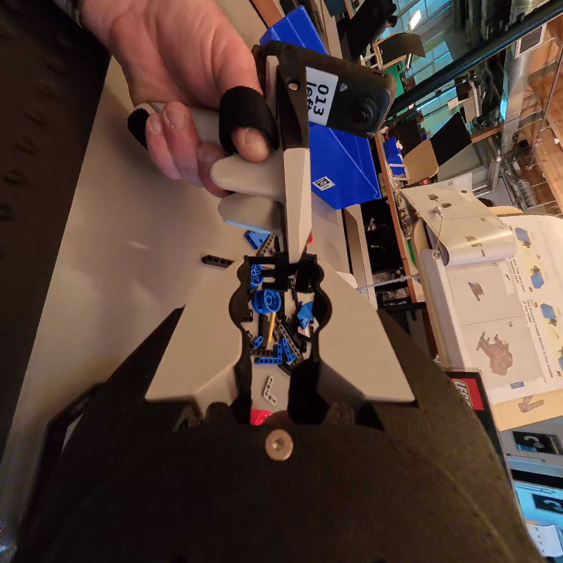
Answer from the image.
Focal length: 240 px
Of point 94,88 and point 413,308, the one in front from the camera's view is point 94,88.
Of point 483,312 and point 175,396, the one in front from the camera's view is point 175,396.
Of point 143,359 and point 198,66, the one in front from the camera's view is point 143,359.
